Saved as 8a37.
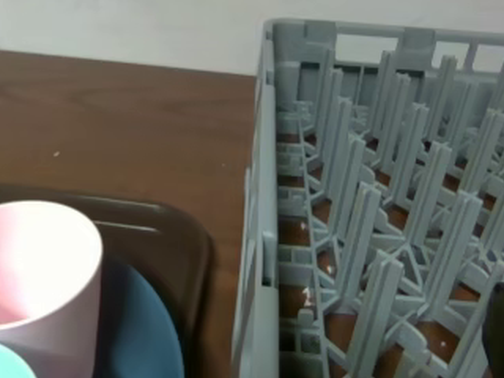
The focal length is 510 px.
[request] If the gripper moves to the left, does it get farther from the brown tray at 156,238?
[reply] Nope
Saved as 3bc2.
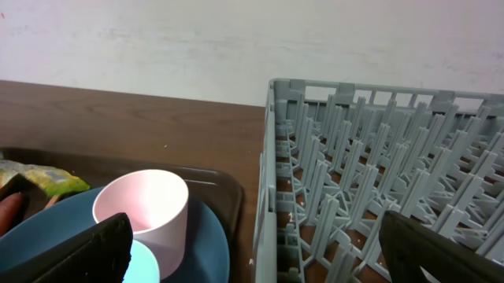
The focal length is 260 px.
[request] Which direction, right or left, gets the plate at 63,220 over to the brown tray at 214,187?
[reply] Right
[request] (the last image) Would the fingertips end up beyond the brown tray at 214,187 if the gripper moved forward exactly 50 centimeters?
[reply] Yep
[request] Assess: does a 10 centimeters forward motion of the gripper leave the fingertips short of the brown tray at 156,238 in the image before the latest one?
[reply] Yep
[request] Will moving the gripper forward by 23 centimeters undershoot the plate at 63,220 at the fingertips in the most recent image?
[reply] Nope
